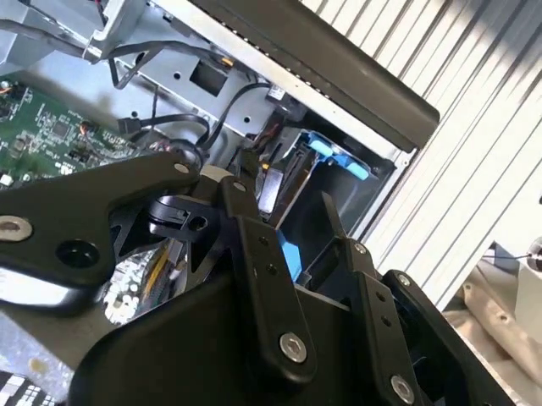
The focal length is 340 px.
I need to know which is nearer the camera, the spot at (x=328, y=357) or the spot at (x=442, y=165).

The spot at (x=328, y=357).

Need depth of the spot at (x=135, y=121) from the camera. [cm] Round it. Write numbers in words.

Thirty centimetres.

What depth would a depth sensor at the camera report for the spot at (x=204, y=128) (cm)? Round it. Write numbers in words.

Thirty-five centimetres.

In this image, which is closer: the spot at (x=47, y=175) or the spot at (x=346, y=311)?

The spot at (x=346, y=311).

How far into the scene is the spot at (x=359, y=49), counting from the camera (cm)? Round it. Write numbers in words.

Twenty-one centimetres.

